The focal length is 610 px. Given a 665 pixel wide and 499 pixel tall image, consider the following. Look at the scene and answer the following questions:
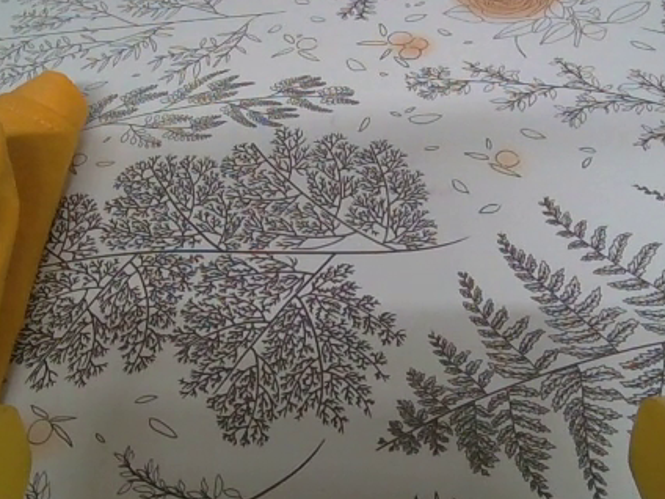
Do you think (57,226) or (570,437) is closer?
(570,437)

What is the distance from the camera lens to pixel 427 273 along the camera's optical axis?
7.00 inches

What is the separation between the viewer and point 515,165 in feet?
0.65

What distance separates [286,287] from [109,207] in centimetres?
7.0

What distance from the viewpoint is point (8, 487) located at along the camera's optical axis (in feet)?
0.30

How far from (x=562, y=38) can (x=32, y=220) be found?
19.8cm

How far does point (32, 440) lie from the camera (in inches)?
6.31

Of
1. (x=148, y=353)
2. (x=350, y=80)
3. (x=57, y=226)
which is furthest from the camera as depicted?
(x=350, y=80)

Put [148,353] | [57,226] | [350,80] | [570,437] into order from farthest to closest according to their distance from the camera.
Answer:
[350,80] → [57,226] → [148,353] → [570,437]

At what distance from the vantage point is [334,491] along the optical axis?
0.15m

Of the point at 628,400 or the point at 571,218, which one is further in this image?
the point at 571,218

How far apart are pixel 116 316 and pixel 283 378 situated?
5.4 cm

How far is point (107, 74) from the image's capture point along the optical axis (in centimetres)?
24.1

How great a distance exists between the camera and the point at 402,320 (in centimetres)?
17.0

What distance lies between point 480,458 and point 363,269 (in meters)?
0.06

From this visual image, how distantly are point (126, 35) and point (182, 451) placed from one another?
0.18 m

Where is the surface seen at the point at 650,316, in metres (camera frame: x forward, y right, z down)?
(0.165, 0.084, 0.018)

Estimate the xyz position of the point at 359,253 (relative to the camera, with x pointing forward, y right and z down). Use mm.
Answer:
(183, 8, 1)

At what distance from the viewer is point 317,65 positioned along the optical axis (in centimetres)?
23.2

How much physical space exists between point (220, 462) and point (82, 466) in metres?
0.04

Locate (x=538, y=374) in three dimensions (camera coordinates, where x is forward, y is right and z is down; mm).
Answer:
(159, 52, 32)

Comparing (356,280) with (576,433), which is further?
(356,280)

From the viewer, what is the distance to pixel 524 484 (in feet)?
0.48
